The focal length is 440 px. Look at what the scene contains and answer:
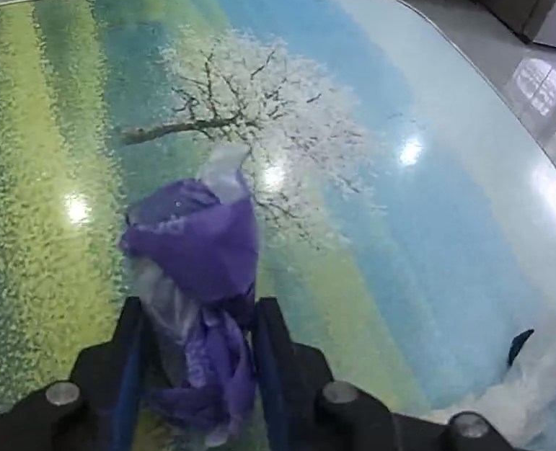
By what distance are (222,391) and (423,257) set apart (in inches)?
4.14

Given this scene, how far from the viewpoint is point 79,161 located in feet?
0.51

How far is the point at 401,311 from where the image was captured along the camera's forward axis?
15.8 cm

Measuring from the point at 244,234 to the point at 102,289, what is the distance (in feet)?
0.18

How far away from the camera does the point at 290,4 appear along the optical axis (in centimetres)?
26.7

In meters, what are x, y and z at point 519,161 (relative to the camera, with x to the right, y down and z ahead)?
(0.148, -0.035, 0.239)

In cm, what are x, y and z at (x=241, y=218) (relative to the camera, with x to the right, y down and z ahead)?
(-0.9, -0.2, 10.7)

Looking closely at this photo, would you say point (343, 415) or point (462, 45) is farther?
point (462, 45)

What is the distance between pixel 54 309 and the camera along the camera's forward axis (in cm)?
12.2

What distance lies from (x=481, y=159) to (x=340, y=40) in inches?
4.35

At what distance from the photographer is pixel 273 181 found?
0.575 feet

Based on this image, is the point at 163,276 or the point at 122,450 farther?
the point at 163,276

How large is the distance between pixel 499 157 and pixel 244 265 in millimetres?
193

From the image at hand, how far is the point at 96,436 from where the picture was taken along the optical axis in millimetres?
69

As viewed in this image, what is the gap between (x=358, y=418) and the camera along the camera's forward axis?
76 mm

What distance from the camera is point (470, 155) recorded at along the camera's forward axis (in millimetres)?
225

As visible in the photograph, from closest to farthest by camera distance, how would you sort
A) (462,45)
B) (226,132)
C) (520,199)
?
(226,132) < (520,199) < (462,45)

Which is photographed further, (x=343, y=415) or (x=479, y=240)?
(x=479, y=240)

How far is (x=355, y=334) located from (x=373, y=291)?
19 millimetres

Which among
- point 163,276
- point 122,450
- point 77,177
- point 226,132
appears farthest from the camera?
point 226,132

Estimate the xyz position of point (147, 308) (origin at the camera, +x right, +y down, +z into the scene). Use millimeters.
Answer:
(-33, 22, 109)

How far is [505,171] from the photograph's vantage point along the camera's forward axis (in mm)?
228

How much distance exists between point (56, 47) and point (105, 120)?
62 mm
